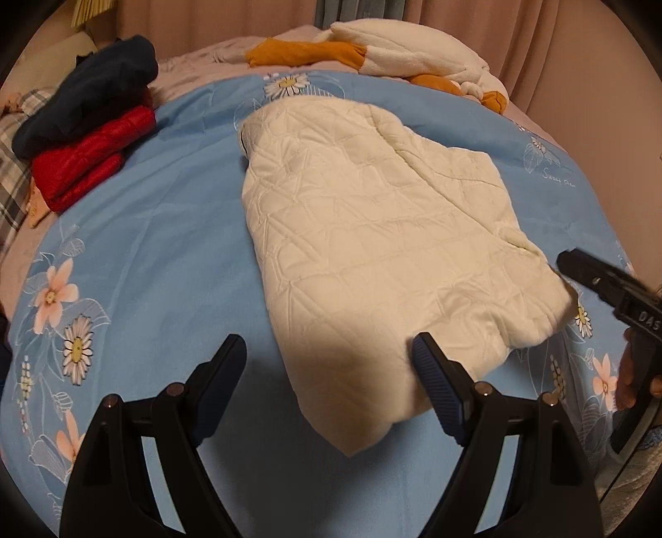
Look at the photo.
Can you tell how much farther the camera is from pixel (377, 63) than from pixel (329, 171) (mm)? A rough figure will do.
225 millimetres
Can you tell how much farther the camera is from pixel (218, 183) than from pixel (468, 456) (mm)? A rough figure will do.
241 millimetres
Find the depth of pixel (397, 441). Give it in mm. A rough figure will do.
159 millimetres
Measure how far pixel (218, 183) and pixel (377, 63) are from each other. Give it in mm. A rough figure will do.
414 millimetres
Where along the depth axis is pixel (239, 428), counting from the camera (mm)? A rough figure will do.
149 millimetres
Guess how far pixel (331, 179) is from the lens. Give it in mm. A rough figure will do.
162 millimetres
